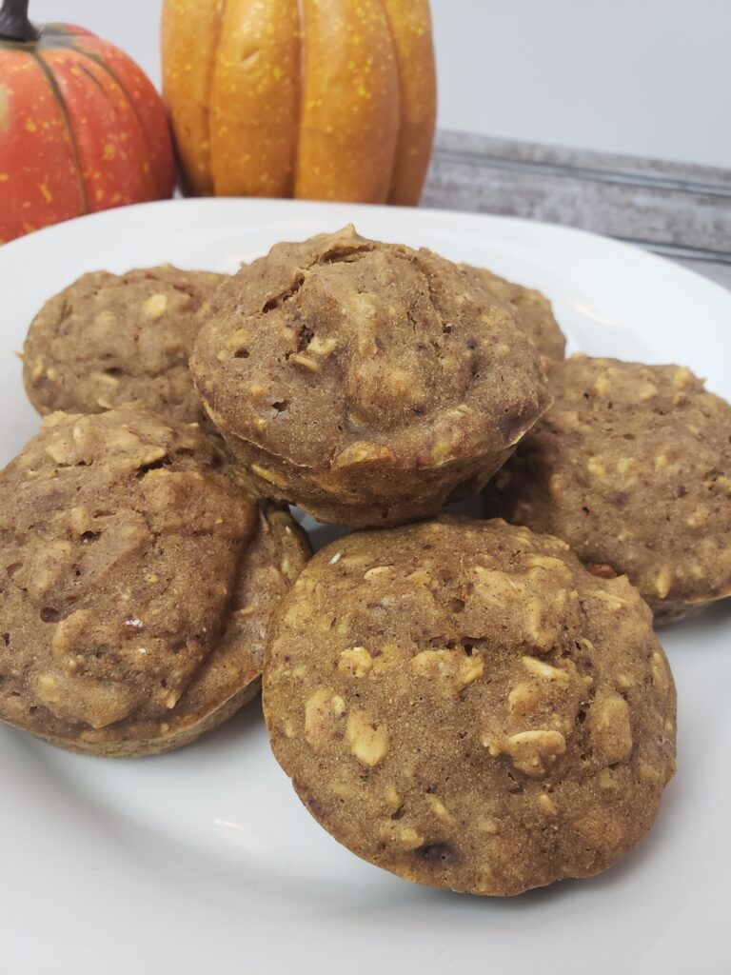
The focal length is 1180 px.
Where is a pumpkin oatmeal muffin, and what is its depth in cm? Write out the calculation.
Pixel: (471, 706)
Opposite edges: (275, 618), (661, 787)
Span in pixels = √((661 − 275)² + (787 − 618)²) = 421 px
Real span ≈ 7.0 cm
Depth = focal length × real span ÷ span in pixels = 1180 × 7.0 ÷ 421 = 19.6 cm
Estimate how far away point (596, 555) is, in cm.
22.7
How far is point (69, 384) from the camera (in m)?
0.24
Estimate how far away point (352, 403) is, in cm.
20.4
